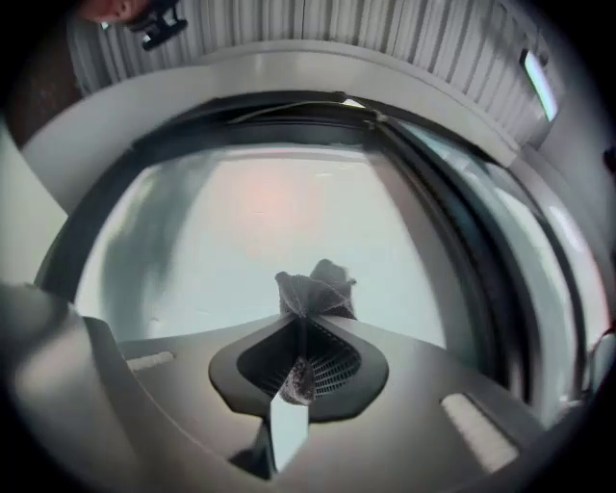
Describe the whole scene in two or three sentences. A wide-angle view looks past a gripper with a crumpled dark grey cloth at its tips. In front of it is a smooth, pale, shiny panel with a dark border and a faint pinkish glow on its surface. A ribbed, light grey surface runs across the top, and more pale panels with dark edging are on the right.
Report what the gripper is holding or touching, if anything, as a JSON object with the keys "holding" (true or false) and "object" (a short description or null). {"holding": true, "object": "crumpled dark grey cloth"}
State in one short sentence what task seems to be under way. The gripper seems to be wiping a smooth, pale, dark-framed panel with a cloth.
How distant is the surface at [206, 179] from the small grey cloth at [317, 290], in cm? No need to be exact. Say it as you would aloud. Thirty-five centimetres.
please estimate depth for the small grey cloth at [317, 290]
Give it in cm. No need to be exact. Say it as you would aloud. Eleven centimetres.
Find which of the surface at [174, 255] and the surface at [206, 179] lies farther from the camera. The surface at [206, 179].
